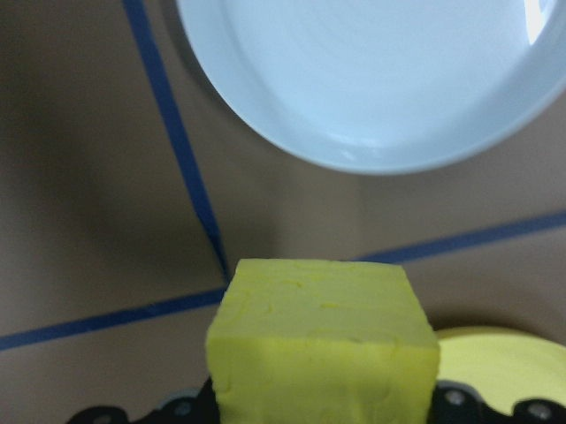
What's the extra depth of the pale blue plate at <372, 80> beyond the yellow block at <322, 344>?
3.7 inches
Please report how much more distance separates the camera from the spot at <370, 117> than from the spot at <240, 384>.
3.8 inches
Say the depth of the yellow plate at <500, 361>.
9.8 inches
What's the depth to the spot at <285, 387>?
4.4 inches
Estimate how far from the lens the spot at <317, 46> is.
7.8 inches
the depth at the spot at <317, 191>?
8.8 inches
